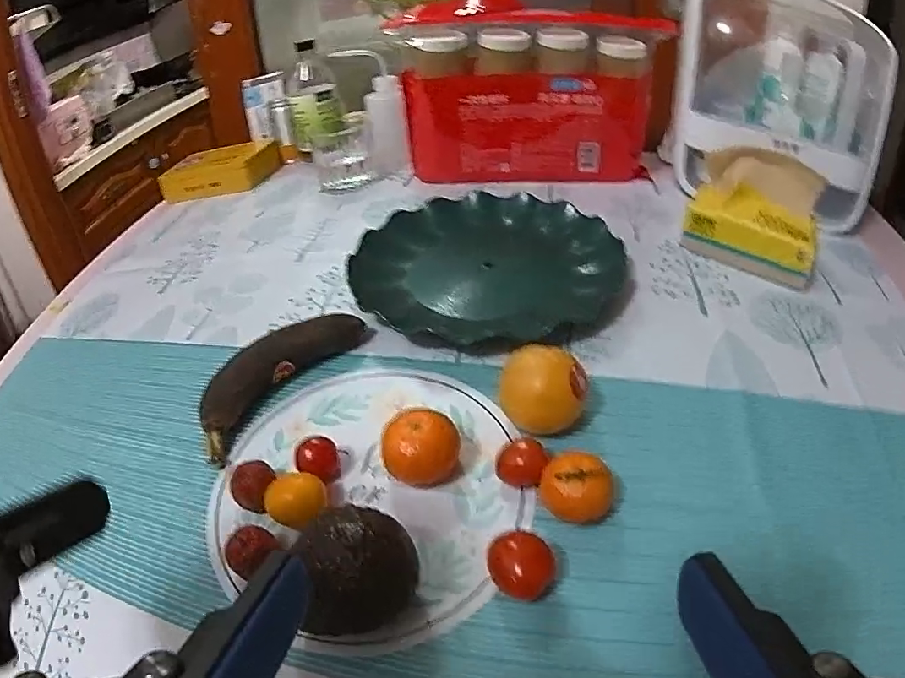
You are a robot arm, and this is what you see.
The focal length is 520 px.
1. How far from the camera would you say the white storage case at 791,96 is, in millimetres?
Approximately 462 mm.
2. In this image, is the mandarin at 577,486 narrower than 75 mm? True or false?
True.
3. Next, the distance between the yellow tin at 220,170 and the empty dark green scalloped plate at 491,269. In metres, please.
Approximately 0.493 m.
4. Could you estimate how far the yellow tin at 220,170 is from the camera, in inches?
Approximately 24.4 in.
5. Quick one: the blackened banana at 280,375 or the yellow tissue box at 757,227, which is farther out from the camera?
The yellow tissue box.
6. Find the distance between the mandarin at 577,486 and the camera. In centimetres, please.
Approximately 26.1 cm.
